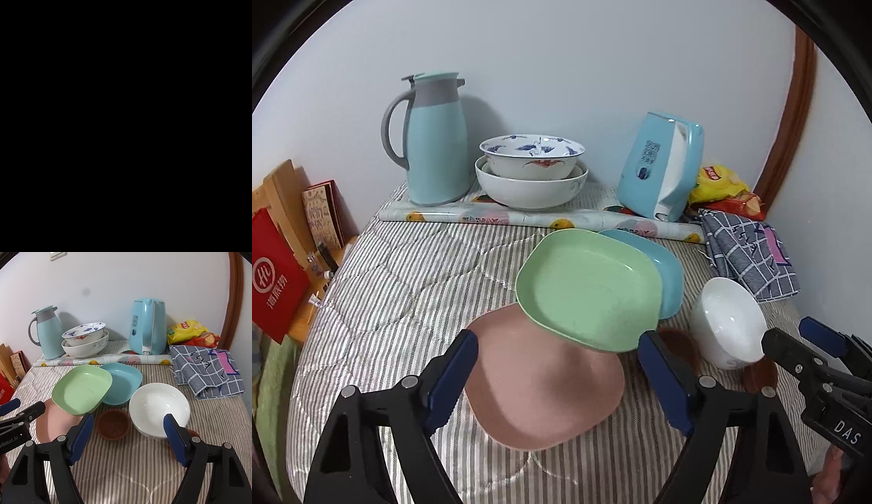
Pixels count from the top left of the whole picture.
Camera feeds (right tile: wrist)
Looking at this photo, is the pink plate at (543, 388) or the green plate at (589, 287) farther from where the picture was taken? Reply in plain English. Ranking the pink plate at (543, 388) and the green plate at (589, 287) by depth, the farther comes out as the green plate.
I'm about to grab the green plate at (589, 287). How wide is it? Reply in plain English. The width of the green plate at (589, 287) is 14.4 centimeters.
